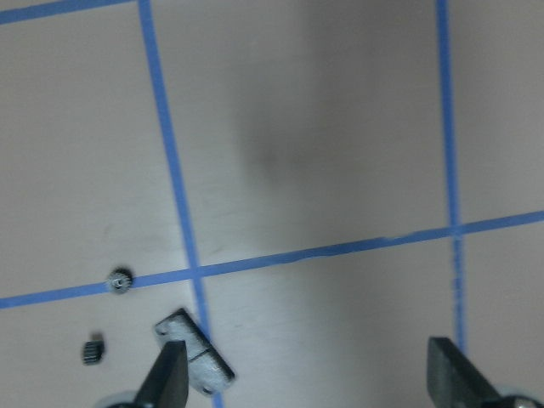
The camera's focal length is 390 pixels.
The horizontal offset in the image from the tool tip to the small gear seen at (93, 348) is 17.8 cm left.
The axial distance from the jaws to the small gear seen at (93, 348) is 18.8 cm.
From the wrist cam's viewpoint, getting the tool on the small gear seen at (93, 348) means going down.
